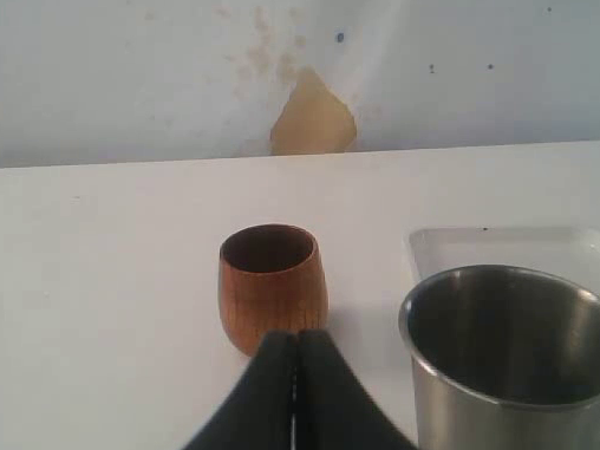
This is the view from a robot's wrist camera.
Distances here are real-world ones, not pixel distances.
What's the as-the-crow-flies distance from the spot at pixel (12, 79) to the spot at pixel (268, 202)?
About 33.8 centimeters
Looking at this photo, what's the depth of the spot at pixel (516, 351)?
About 32.7 centimeters
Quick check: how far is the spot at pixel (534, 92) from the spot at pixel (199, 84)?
About 39.8 centimeters
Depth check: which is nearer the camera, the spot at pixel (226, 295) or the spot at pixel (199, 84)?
The spot at pixel (226, 295)
